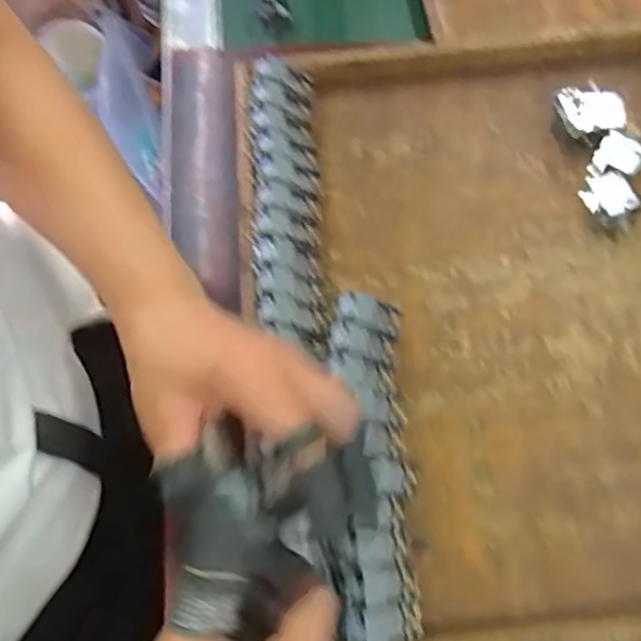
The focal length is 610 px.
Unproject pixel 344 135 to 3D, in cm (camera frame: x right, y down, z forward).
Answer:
(2.7, -17.0, 56.1)

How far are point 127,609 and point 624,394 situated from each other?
41.0 cm

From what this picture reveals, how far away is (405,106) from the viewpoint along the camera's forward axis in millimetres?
562

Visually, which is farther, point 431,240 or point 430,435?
point 431,240

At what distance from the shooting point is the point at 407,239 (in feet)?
1.700

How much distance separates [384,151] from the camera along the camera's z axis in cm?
54.8

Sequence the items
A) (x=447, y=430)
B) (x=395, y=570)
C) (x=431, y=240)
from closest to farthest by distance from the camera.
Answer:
(x=395, y=570), (x=447, y=430), (x=431, y=240)

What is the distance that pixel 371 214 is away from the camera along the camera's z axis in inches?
21.07

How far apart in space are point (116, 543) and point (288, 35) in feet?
1.643

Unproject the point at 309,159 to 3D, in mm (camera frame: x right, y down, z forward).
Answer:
(-5, -137, 520)

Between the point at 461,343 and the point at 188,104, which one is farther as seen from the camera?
the point at 188,104

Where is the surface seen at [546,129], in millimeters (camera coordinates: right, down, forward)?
(207, -173, 530)

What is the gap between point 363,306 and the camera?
451 millimetres

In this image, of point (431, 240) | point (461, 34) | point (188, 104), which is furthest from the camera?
point (188, 104)

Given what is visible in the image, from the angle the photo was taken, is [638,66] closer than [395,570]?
No

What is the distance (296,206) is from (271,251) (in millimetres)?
53

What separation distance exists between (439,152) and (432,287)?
130 mm

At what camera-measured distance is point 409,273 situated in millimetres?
507

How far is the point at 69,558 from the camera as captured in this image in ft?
1.295

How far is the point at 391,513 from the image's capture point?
1.378 ft

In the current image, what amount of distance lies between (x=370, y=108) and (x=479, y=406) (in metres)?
0.292

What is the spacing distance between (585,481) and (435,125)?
13.03 inches

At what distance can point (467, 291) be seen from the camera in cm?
49.6
